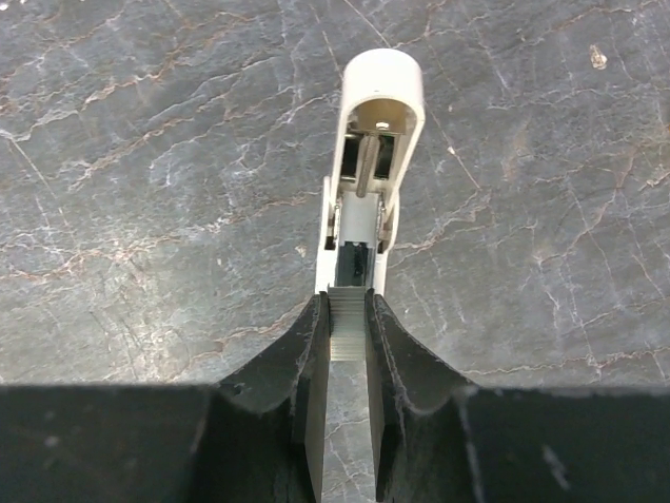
- Estimate the distance from the camera to the spot at column 14, row 122. A rough figure will do.
- 173 mm.
- How far away does the spot at column 74, row 350 sit from the point where this was shot? A rough figure will do.
- I'd say 186 mm.
- Compute the depth of the spot at column 623, row 308 in camera coordinates. A rough figure will do.
- Roughly 195 mm from the viewpoint.
- Range to the spot at column 122, row 108? A rough figure will do.
- Roughly 174 mm.
